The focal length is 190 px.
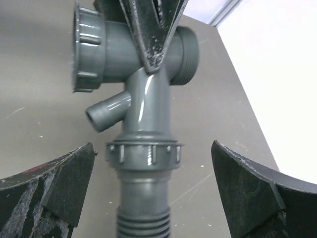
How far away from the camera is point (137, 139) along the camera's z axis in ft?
0.466

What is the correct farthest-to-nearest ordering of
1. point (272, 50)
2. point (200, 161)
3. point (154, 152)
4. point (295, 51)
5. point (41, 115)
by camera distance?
1. point (272, 50)
2. point (295, 51)
3. point (200, 161)
4. point (41, 115)
5. point (154, 152)

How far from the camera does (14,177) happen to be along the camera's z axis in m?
0.082

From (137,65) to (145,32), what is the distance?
0.025 meters

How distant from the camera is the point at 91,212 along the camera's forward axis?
0.275 meters

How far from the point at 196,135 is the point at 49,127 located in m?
0.299

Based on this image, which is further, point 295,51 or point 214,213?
point 295,51

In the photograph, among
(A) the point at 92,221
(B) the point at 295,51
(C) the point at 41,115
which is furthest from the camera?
(B) the point at 295,51

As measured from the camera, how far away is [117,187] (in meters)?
0.308

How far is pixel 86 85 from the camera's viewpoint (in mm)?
149

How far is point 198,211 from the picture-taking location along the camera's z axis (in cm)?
36.7

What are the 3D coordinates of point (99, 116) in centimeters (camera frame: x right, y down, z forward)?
(-4.5, -0.3, 14.8)

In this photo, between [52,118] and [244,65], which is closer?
[52,118]

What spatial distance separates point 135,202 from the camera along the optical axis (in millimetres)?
143

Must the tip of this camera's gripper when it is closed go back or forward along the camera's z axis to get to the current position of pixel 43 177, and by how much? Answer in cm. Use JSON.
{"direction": "back", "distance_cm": 6.7}

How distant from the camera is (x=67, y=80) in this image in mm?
344

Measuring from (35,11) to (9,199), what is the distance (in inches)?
17.09

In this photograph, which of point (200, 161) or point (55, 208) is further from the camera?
point (200, 161)

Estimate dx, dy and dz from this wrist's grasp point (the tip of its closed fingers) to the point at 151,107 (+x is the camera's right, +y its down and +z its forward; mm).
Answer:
(-2, -30, 5)

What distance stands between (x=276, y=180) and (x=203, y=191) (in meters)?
0.336

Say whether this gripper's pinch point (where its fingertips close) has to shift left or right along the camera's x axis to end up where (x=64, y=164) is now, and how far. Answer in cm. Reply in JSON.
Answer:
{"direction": "left", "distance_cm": 4.4}

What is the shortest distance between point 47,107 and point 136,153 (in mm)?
235

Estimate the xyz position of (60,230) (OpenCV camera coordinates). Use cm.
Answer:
(-4.9, 5.5, 9.6)

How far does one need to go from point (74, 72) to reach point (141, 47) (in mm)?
52

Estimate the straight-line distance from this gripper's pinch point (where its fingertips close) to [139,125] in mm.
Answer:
20

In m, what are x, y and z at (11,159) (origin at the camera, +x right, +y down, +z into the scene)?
(-0.194, 0.051, 0.254)

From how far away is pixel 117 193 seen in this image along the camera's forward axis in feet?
1.001
